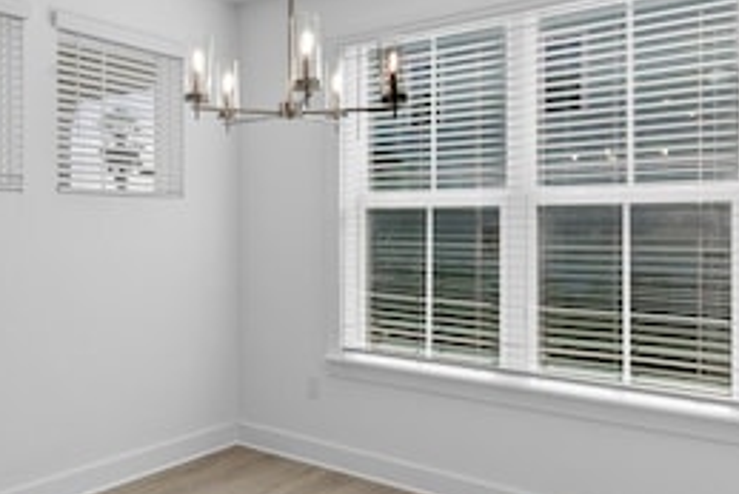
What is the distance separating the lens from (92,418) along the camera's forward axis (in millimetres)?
3614

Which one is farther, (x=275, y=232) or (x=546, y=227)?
(x=275, y=232)

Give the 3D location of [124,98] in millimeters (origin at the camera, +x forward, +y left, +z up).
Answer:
(3805, 1311, 786)

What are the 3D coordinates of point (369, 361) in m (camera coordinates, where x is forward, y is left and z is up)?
(4.13, 0.04, -0.61)

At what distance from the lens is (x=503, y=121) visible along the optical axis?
378 centimetres

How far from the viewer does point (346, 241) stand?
14.0ft

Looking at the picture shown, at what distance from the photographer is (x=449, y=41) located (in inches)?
154

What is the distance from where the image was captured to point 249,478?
13.1 feet

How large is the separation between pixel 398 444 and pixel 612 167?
5.56 ft

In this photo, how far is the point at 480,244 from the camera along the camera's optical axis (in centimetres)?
389

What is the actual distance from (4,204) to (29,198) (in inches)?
5.4

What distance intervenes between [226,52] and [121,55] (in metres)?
0.85

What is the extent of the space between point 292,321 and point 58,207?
1.54 m

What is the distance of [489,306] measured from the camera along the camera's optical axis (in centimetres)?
387

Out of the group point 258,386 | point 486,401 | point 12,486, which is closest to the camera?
point 12,486

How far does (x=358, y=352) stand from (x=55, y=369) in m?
1.63

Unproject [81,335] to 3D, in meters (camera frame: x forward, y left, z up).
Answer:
(3.54, 1.44, -0.44)

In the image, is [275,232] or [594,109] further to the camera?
[275,232]

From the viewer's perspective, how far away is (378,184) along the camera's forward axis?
4.20 metres

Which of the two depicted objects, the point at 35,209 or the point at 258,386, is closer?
the point at 35,209

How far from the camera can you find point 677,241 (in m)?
3.41

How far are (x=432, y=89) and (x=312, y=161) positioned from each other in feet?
2.54

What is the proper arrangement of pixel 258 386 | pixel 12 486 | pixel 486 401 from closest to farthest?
pixel 12 486 → pixel 486 401 → pixel 258 386
